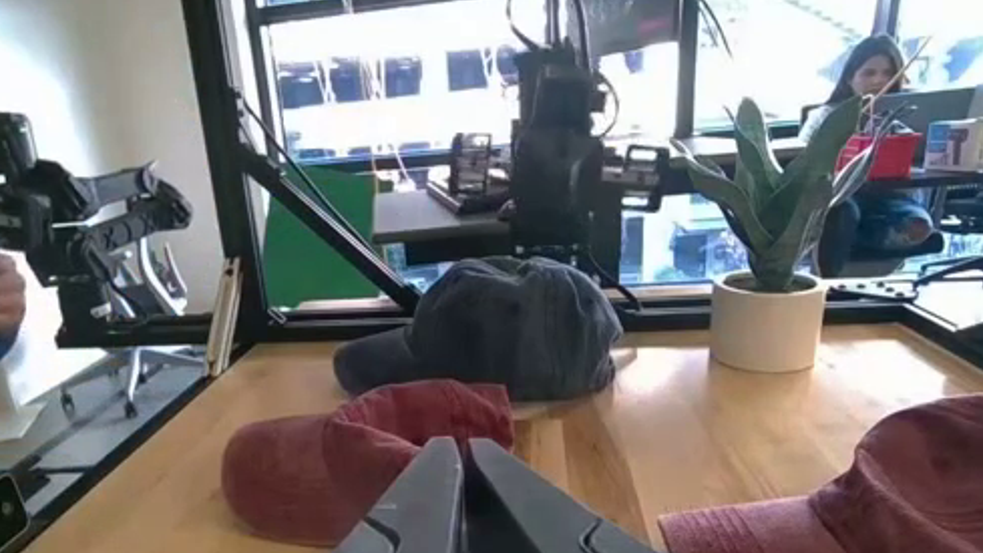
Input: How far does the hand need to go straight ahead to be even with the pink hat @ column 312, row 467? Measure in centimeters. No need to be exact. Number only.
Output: 26
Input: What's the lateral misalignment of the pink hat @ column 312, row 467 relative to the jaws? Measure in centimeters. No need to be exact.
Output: 7 left
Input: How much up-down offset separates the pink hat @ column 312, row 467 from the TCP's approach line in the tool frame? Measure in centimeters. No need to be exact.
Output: 15 down
